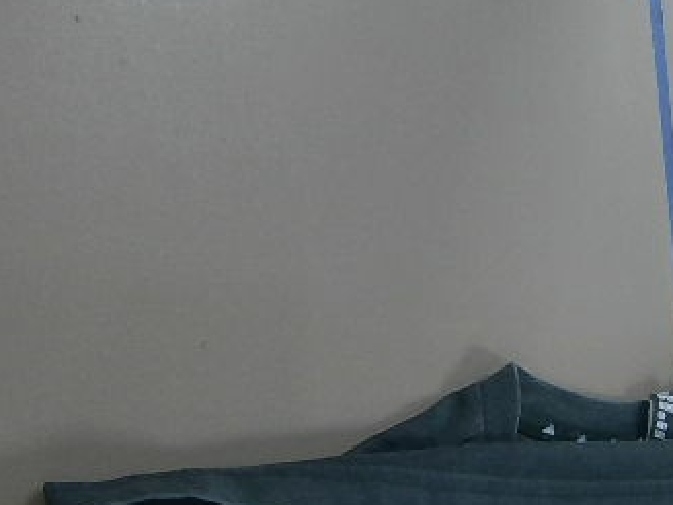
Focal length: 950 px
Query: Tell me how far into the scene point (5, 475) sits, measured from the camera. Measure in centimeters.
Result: I'd say 25.7 cm.
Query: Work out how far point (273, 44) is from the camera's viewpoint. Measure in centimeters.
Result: The camera is 33.3 cm from point (273, 44).
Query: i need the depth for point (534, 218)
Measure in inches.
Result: 15.9 in from the camera.
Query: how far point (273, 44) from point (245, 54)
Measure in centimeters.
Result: About 1.3 cm apart.
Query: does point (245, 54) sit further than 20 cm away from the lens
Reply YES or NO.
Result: YES
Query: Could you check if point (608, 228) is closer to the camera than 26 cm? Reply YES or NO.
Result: NO
